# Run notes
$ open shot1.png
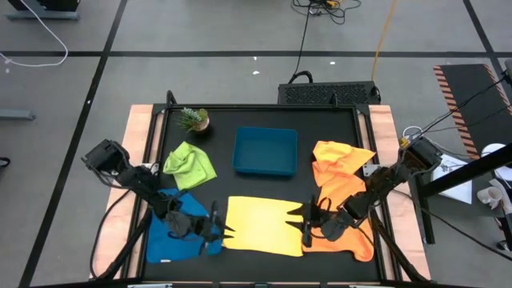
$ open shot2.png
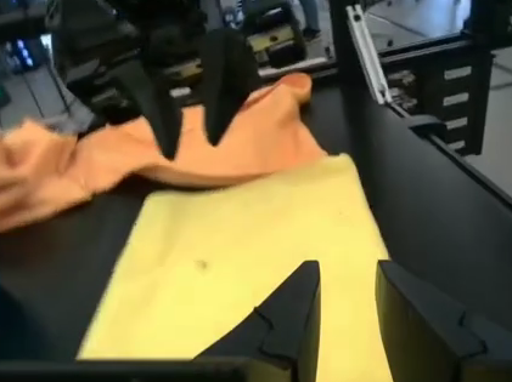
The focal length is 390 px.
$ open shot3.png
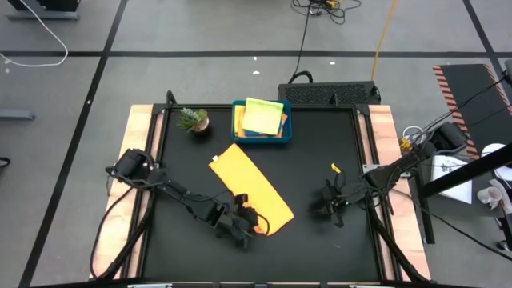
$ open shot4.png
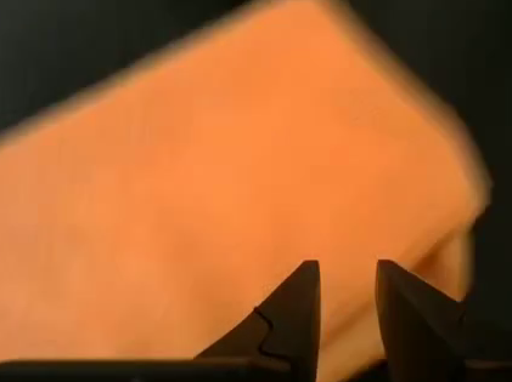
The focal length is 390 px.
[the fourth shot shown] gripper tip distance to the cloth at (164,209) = 8.0 cm
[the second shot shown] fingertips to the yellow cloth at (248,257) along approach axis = 17.9 cm
